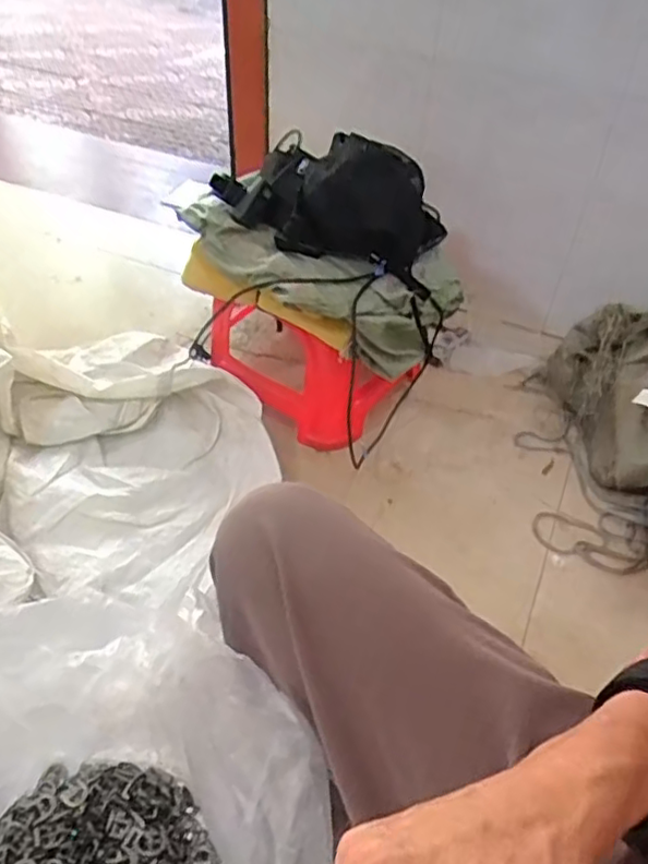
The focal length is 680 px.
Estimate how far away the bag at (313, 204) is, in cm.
93.2
